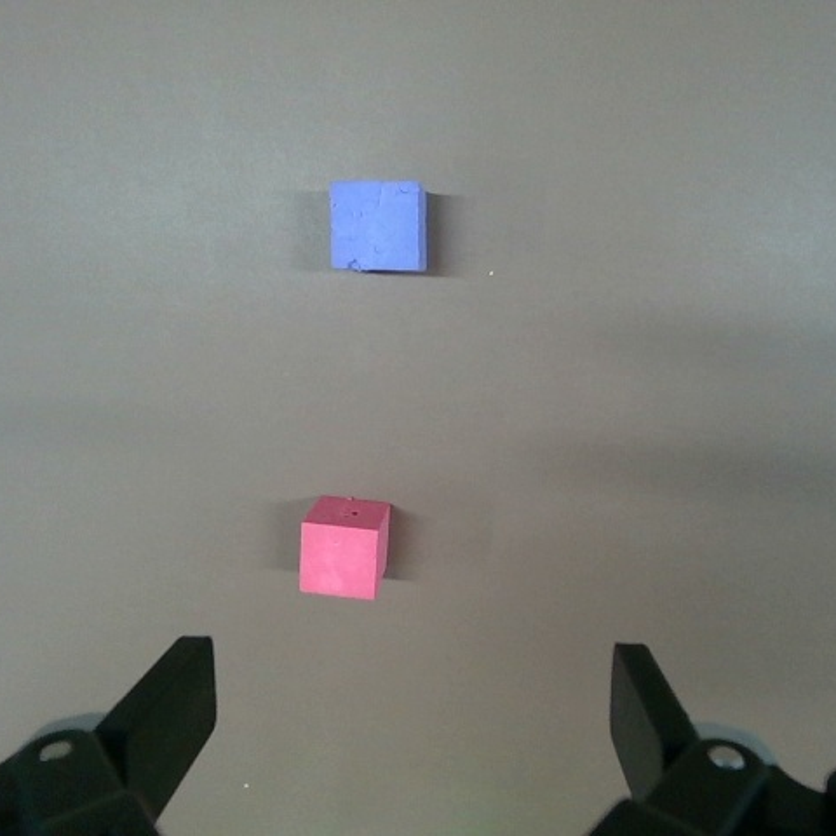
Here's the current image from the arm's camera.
How does the arm need to move the fingertips, in the gripper frame, to reach the purple-blue cube at pixel [375, 227]? Reply in plain English.
The hand-frame displacement from the fingertips to the purple-blue cube at pixel [375, 227] is 1.8 inches to the left, 6.7 inches up and 12.4 inches forward.

What's the distance from the claw tips to the pinkish-red cube at pixel [343, 546]? Reply in plain English.
The pinkish-red cube at pixel [343, 546] sits 14.3 inches from the gripper's fingertips.

